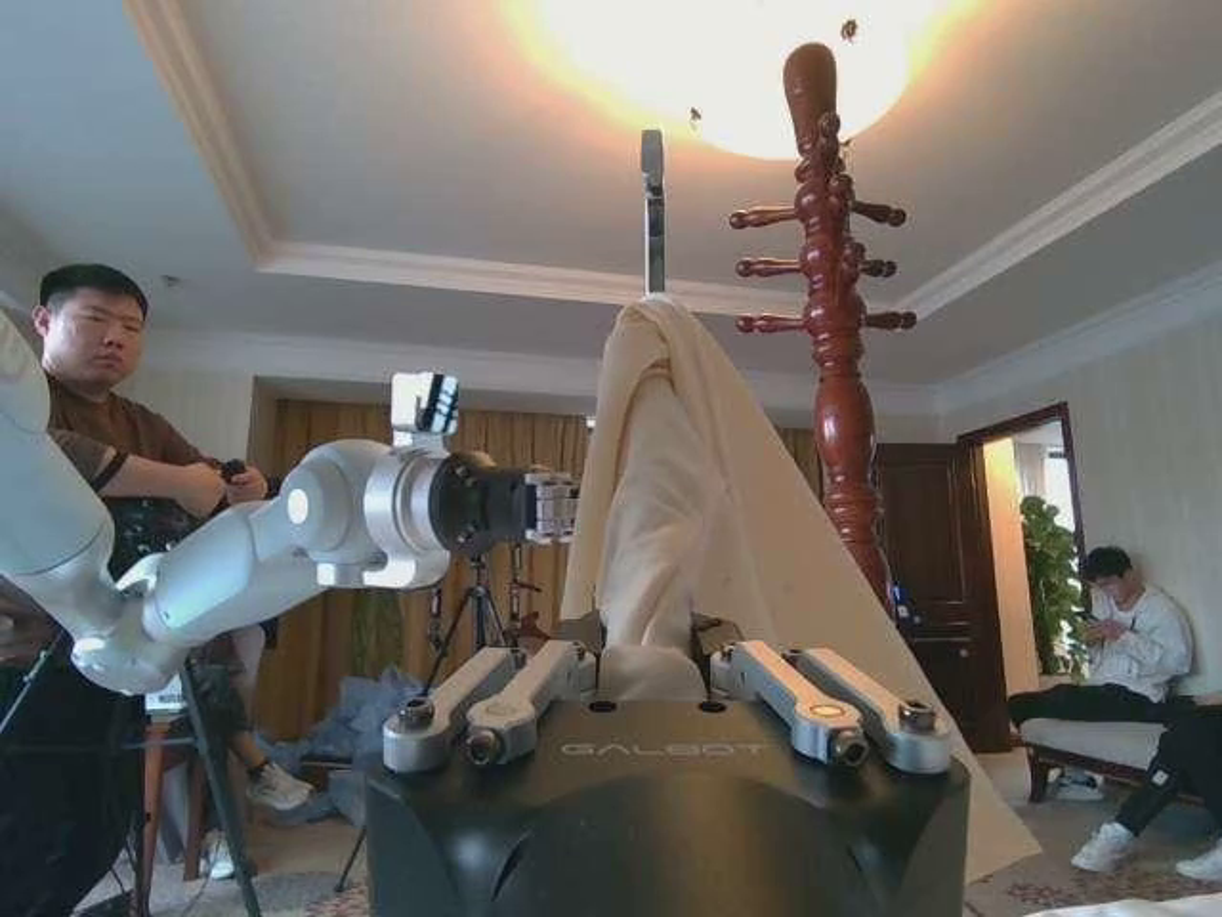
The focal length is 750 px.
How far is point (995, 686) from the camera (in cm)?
483.3
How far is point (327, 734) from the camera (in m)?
3.785
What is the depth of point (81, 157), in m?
2.695
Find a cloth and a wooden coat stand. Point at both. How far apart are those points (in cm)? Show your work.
Cloth: pixel (1152, 654), depth ≈ 361.2 cm
Wooden coat stand: pixel (833, 258), depth ≈ 105.1 cm
Gap in the image plane ≈ 265.6 cm
Depth gap = 361.2 - 105.1 = 256.1 cm
Distance = sqrt(gap in the image plane^2 + depth gap^2) = sqrt(265.6^2 + 256.1^2) = 369.0 cm
